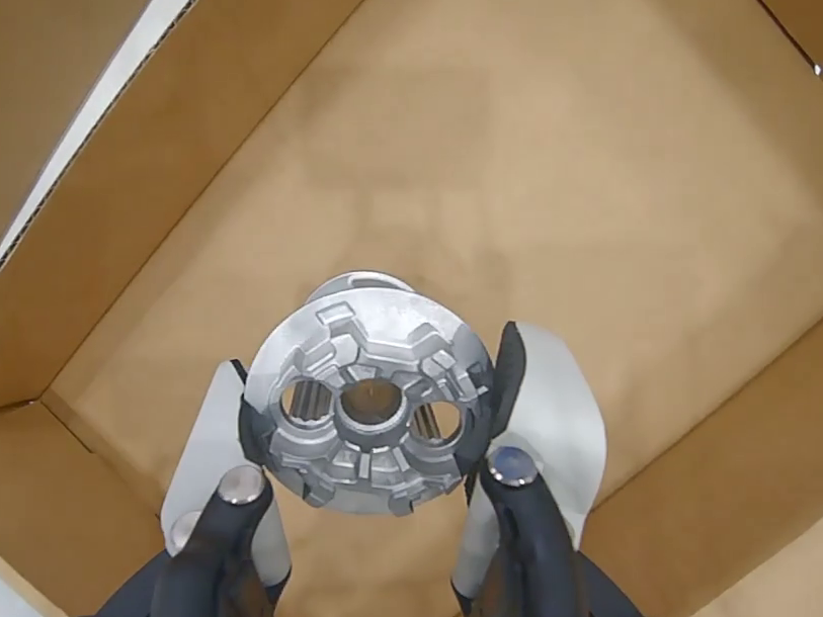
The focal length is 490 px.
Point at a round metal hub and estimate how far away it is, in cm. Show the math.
Location: (363, 422)
Edges: (299, 494), (443, 307)
Size in pixels = √((443 − 299)² + (494 − 307)²) = 236 px
Real size ≈ 5.4 cm
Depth = focal length × real size / size in pixels = 490 × 5.4 / 236 = 11.2 cm
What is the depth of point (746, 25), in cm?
16.1
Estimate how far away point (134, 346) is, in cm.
20.8
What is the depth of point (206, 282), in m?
0.20
